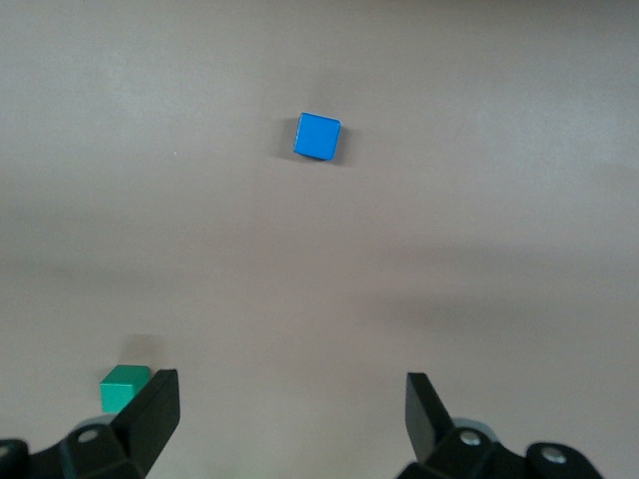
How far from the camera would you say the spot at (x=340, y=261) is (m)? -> In this image, the depth of the spot at (x=340, y=261) is roughly 0.561 m.
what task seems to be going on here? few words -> Picking up small cubes
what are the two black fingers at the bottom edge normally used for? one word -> Gripping
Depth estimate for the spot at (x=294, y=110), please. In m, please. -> The z-distance from the camera to the spot at (x=294, y=110) is 0.515 m.
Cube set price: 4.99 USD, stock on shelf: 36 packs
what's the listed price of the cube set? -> The cube set is listed at 4.99 USD.
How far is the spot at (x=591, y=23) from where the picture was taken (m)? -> From where the picture was taken, the spot at (x=591, y=23) is about 0.492 m away.
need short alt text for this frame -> Two colored cubes below an open black gripper
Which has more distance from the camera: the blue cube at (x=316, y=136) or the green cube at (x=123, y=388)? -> As for the green cube at (x=123, y=388) and the blue cube at (x=316, y=136), the farther away is the green cube.
